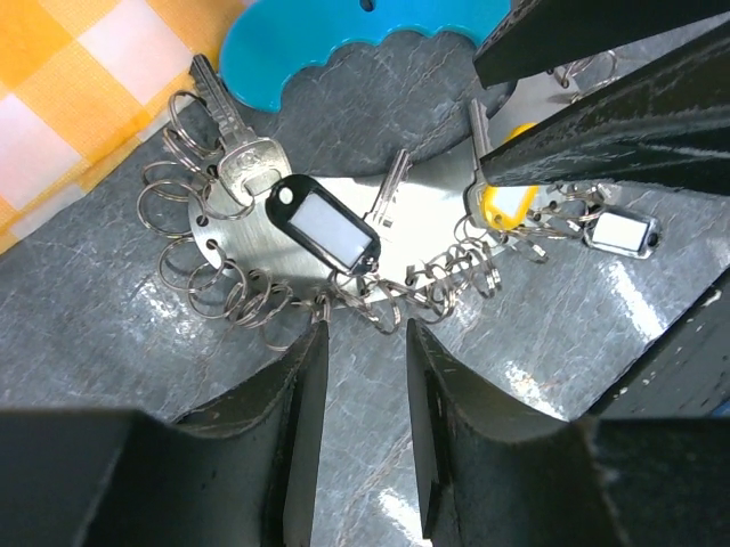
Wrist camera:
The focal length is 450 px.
**For a viewer looking at a mirror reflection of this photo, which item sits on the right-hand side, the turquoise handle at (280, 37) or the yellow tag at (505, 204)?**
The turquoise handle

**Swiping the yellow tag at (505, 204) toward the gripper: right or left, from the camera's view?**
Left

